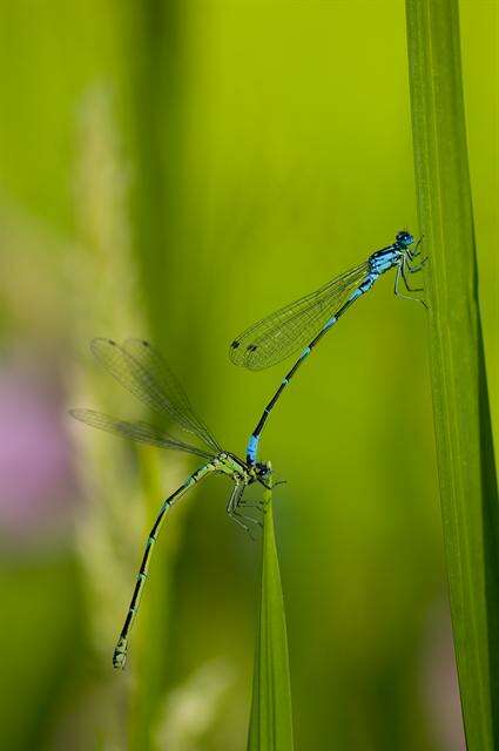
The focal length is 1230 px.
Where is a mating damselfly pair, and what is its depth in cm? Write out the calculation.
Position in the image: (243, 353)
Endpoints: (113, 656), (409, 234)
Size in the image = √((409 − 113)² + (656 − 234)²) = 515 px
True size ≈ 6.2 cm
Distance from the camera = focal length × true size / size in the image = 1230 × 6.2 / 515 = 14.8 cm
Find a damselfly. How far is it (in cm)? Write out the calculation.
Position in the image: (179, 410)
Endpoints: (122, 665), (146, 342)
Size in the image = √((146 − 122)² + (665 − 342)²) = 324 px
True size ≈ 3.9 cm
Distance from the camera = focal length × true size / size in the image = 1230 × 3.9 / 324 = 14.8 cm
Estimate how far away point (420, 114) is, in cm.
10.0
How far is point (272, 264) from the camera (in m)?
0.15
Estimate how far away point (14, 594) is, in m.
0.15
